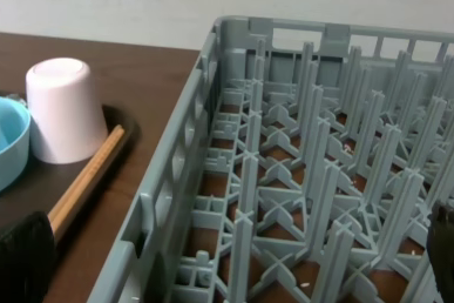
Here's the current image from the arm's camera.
In the pointing direction, the distance still to close between the jaws and the cup at <69, 130> is 0.233 m.
From the hand's current position, the cup at <69, 130> is to the left.
